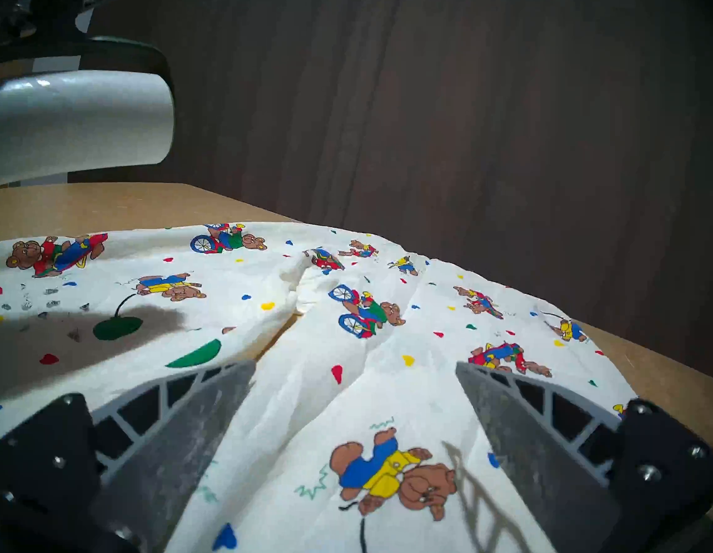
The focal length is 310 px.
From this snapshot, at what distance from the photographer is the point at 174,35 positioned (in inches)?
59.60

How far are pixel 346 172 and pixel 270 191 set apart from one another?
1.296ft

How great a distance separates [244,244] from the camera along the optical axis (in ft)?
1.077

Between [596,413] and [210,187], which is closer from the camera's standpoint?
[596,413]

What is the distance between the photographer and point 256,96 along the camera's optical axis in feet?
4.216

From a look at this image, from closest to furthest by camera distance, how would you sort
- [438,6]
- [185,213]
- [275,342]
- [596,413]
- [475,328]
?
[596,413], [275,342], [475,328], [185,213], [438,6]

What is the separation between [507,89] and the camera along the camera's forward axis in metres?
0.861

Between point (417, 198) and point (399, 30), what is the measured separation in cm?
60.3

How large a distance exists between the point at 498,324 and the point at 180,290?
0.270 metres

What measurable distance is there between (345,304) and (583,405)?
16.9 centimetres

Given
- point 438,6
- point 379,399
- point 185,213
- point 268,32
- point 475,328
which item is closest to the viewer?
point 379,399

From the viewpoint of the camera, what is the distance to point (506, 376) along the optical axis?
0.088 metres

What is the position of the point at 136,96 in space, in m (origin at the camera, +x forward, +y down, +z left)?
(0.109, -0.075, 0.092)

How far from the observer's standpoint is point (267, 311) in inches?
7.30

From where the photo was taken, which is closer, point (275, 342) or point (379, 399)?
point (379, 399)

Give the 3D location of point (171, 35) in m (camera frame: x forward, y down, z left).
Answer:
(1.522, -1.456, 1.115)

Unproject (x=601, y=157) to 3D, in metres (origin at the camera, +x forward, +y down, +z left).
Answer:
(0.776, -0.351, -0.718)

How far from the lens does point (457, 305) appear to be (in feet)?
1.007

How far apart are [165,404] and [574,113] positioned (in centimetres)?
112.8

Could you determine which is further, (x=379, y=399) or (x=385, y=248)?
(x=385, y=248)

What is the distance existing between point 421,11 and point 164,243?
117.3 cm

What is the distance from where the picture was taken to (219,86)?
1.381m

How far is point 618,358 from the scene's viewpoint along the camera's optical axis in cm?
27.2
